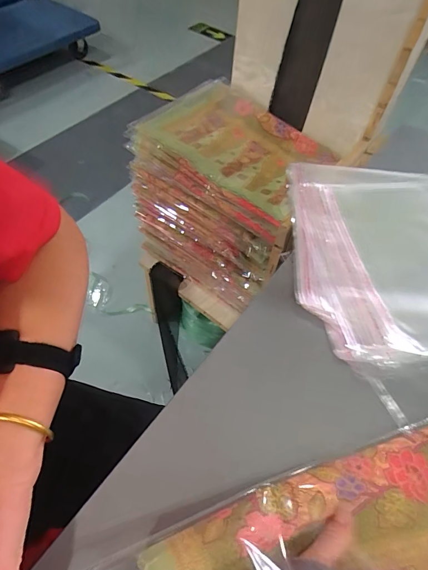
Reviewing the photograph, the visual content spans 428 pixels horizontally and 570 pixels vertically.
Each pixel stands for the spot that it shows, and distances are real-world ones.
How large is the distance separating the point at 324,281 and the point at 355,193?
17.1cm

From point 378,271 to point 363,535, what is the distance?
28.7 cm

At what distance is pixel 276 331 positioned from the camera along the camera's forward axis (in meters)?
0.43

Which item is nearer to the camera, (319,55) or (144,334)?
(319,55)

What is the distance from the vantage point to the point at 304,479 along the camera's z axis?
1.057 ft

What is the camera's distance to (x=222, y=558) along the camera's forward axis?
10.65 inches

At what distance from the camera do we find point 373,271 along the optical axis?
0.46m

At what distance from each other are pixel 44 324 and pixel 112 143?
142.8 centimetres

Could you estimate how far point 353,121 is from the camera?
69.1 centimetres

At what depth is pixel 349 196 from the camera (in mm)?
535

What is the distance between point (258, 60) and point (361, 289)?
19.43 inches

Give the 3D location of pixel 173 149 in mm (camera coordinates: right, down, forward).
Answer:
(-72, -241, 648)

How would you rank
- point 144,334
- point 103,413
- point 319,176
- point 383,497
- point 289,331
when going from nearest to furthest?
point 383,497
point 289,331
point 103,413
point 319,176
point 144,334

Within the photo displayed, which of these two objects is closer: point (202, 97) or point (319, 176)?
point (319, 176)

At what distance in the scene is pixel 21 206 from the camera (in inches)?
11.81

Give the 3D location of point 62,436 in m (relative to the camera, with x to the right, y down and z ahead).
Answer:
(-0.200, 0.200, 0.480)

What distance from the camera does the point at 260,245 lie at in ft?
2.15

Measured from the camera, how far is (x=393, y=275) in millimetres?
460

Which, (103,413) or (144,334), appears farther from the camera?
(144,334)

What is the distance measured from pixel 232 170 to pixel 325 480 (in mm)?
528

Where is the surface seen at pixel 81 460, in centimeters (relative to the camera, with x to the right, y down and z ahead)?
(-17.2, 22.8, 47.4)

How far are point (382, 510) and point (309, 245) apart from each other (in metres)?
0.30

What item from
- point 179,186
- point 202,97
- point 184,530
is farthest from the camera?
point 202,97
